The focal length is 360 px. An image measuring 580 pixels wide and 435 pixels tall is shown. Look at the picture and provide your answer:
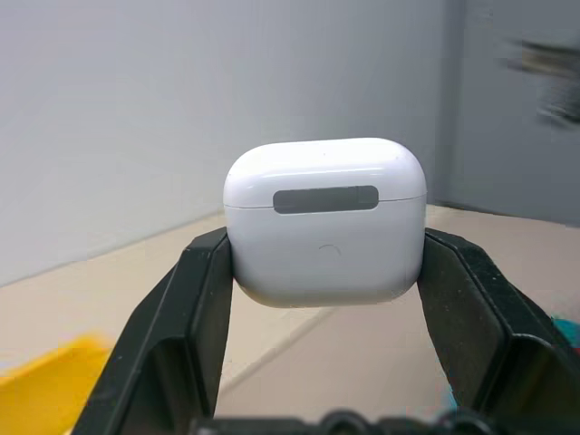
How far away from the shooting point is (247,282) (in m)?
0.089

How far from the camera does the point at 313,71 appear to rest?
857mm

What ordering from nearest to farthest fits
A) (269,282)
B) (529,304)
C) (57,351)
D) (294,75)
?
(529,304), (269,282), (57,351), (294,75)

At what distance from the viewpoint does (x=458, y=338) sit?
0.071 meters

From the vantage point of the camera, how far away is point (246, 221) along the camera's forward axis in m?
0.083

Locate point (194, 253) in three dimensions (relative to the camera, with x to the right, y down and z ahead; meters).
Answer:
(-0.022, 0.008, 0.081)

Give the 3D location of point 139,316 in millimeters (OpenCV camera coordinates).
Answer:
(-27, 18, 63)

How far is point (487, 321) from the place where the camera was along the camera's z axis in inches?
2.45

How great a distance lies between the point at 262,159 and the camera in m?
0.083

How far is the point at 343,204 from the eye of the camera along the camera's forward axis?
82 millimetres

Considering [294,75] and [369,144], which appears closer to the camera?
[369,144]

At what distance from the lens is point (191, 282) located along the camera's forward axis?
0.232ft

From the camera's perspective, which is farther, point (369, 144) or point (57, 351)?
point (57, 351)

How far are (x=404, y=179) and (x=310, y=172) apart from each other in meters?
0.021

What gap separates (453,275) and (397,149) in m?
0.031

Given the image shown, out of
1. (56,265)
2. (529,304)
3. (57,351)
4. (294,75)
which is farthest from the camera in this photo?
(294,75)

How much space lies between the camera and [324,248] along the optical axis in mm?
85

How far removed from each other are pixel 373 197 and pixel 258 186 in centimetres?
2.6

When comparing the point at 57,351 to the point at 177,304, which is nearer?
the point at 177,304

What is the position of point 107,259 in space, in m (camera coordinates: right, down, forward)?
(-0.306, 0.069, 0.595)

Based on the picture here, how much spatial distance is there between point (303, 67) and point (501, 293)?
2.803 ft

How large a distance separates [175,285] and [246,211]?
0.076ft
